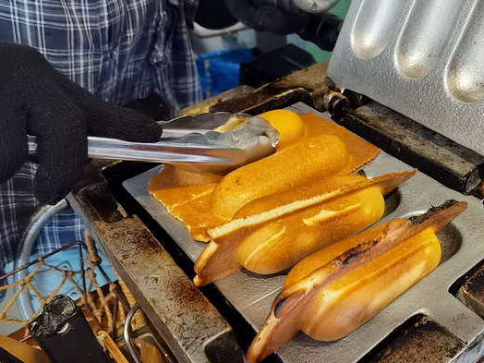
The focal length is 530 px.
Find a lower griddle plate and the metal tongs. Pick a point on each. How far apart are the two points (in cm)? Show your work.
Lower griddle plate: at (408, 305), depth ~ 35.3 cm
Metal tongs: at (194, 142), depth ~ 40.3 cm
Offset in the image plane ~ 19.2 cm
Depth offset = 40.3 - 35.3 = 5.0 cm
Total distance = sqrt(offset in the image plane**2 + depth offset**2) = sqrt(19.2**2 + 5.0**2) = 19.8 cm
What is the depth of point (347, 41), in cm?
52.5
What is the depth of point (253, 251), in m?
0.351
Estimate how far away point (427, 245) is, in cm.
36.3
